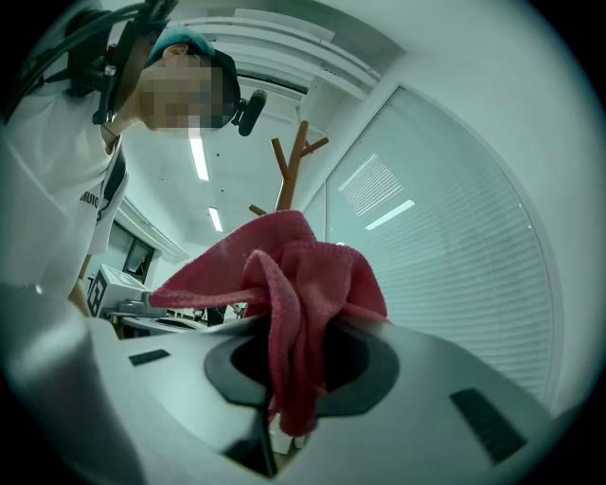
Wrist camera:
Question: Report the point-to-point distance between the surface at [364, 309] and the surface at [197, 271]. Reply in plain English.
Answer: My estimate is 11.1 cm.

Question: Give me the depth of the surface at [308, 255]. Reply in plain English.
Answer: It's roughly 9.2 cm from the lens.

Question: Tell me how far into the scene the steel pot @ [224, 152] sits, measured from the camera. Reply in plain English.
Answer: I'd need a view that shows the steel pot, and this one doesn't.

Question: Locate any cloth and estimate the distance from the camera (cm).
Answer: [303, 275], 8.9 cm

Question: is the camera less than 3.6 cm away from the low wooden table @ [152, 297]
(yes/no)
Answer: There isn't a low wooden table in this view.

